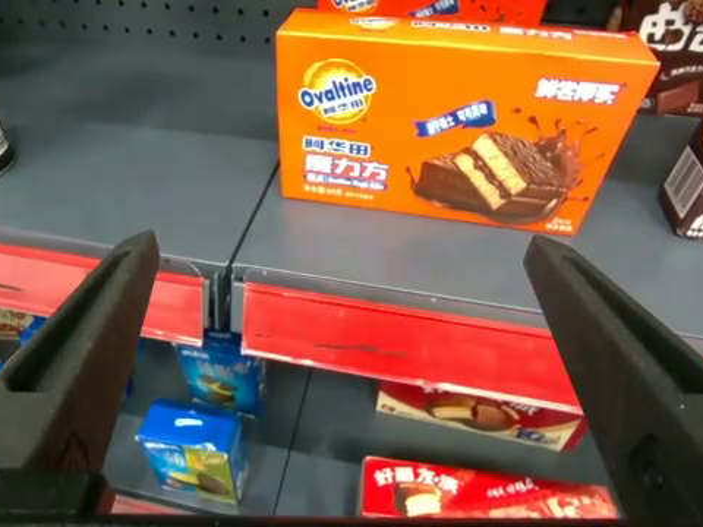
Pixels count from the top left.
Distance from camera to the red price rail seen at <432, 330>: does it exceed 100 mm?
Yes
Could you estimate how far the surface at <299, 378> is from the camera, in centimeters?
64.1 cm
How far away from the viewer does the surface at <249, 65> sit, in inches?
18.1 in
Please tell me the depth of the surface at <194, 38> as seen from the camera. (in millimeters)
480 mm
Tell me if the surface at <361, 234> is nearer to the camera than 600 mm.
Yes
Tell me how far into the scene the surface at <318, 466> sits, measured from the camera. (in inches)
22.4 in
